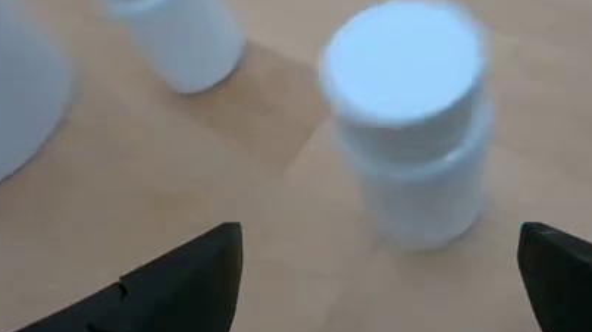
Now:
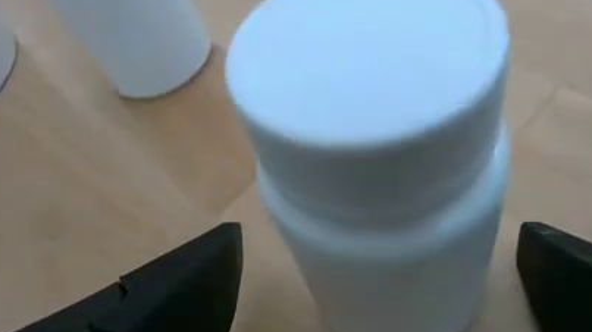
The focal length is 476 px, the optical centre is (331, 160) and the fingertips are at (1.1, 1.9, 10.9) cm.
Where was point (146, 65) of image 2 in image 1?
[195, 67]
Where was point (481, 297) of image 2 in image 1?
[480, 204]
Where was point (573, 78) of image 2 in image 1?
[529, 33]
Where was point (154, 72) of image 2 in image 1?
[202, 71]
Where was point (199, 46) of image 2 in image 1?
[236, 45]
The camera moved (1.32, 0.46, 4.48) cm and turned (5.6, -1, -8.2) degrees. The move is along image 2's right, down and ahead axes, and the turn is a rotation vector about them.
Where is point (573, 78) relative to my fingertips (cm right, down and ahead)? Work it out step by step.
In image 1: (529, 33)
Lens distortion: small
With the camera's turn undone = (529, 33) rotated by (-5.6, 1, 8.2) degrees = (548, 110)
Parallax in y = 110 - 78 = 32 px
Pixels from centre = 110 - 160 = -50 px
Depth = (focal length * move down - pixels from centre * move ahead) / parallax = (476 * 0.46 - (-50) * 4.48) / 32 = (218.96 - (-224)) / 32 = 442.96 / 32 = 13.8 cm
Right of the camera = (x - centre x) * depth / focal length = (573 - 331) * 13.8 / 476 = 7.0 cm
Down from the camera = (y - centre y) * depth / focal length = (78 - 160) * 13.8 / 476 = -2.4 cm
From the fingertips = (right, down, depth) - fingertips = (7.0, -2.4, 13.8) - (1.1, 1.9, 10.9) = (5.9, -4.3, 2.9) cm
Would the fingertips close on that exact spot? no
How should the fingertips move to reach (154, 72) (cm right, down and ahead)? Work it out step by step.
In image 1: (202, 71)
Lens distortion: small
With the camera's turn undone = (202, 71) rotated by (-5.6, 1, 8.2) degrees = (223, 102)
Parallax in x = 223 - 154 = 69 px
Pixels from centre = 223 - 331 = -108 px
Depth = (focal length * move right - pixels from centre * move ahead) / parallax = (476 * 1.32 - (-108) * 4.48) / 69 = (628.32 - (-483.84)) / 69 = 1112.16 / 69 = 16.1 cm
Right of the camera = (x - centre x) * depth / focal length = (154 - 331) * 16.1 / 476 = -6.0 cm
Down from the camera = (y - centre y) * depth / focal length = (72 - 160) * 16.1 / 476 = -3.0 cm
From the fingertips = (right, down, depth) - fingertips = (-6.0, -3.0, 16.1) - (1.1, 1.9, 10.9) = (-7.1, -4.9, 5.2) cm
Would the fingertips close on that exact spot? no
